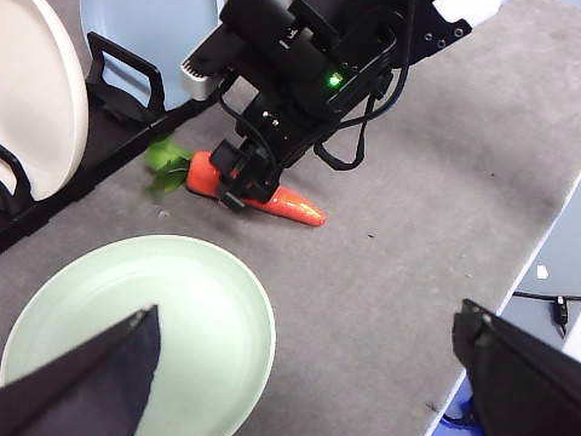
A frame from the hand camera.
Calculate the end-effector-frame translation, excluding approach, that aligns the gripper with the plate at <203, 348>. Reply in plain English. The end effector points straight at the plate at <203, 348> after shifting 84 mm to the left and 185 mm down.
The carrot at <293, 206>: nearer than 200 mm to the end effector's fingertips? Answer yes or no. no
How deep is the plate at <203, 348> relative to the fingertips, in the gripper's pointing direction? Reply in plain English. Counting only the direction the gripper points, the plate at <203, 348> is ahead of the jaw tips by 256 mm.
